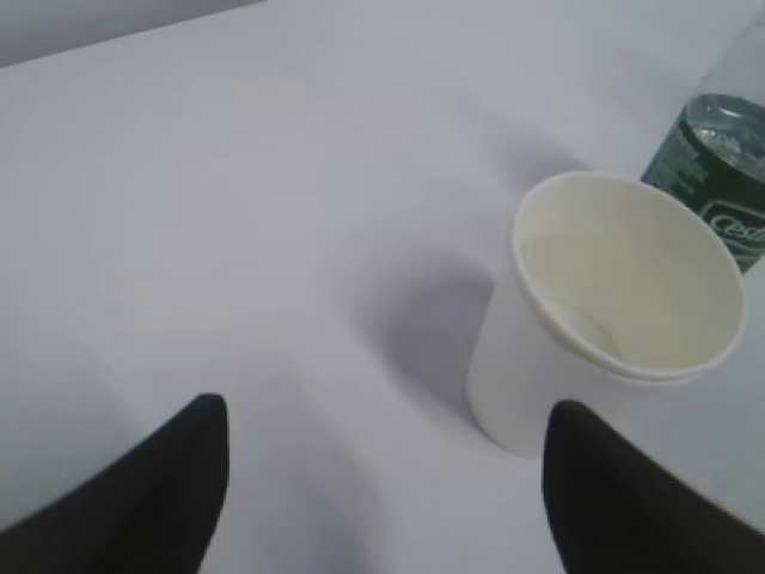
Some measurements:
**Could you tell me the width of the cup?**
Something like 8.7 cm.

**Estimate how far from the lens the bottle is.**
Estimated at 23.3 cm.

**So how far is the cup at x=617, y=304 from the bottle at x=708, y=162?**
Close to 7.0 cm.

